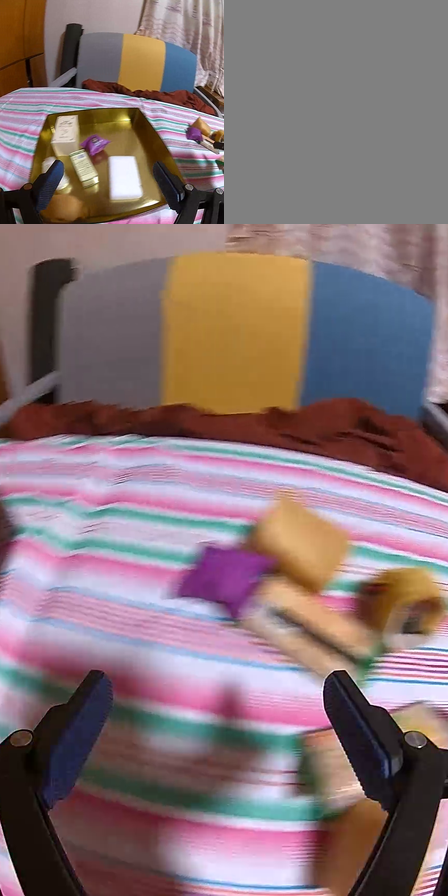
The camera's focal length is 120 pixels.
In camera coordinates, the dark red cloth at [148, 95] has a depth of 56.0 centimeters.
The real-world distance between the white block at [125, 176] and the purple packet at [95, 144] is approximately 9.8 centimeters.
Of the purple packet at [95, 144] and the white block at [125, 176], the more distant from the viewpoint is the purple packet.
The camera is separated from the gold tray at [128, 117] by 38.1 centimeters.
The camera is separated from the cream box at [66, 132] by 25.5 centimeters.
